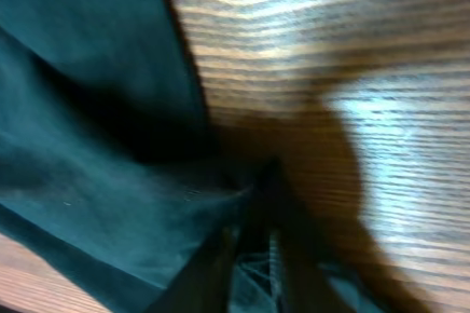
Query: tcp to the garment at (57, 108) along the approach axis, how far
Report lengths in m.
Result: Around 0.058 metres.
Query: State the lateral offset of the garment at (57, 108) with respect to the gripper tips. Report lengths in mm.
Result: Left 79 millimetres.
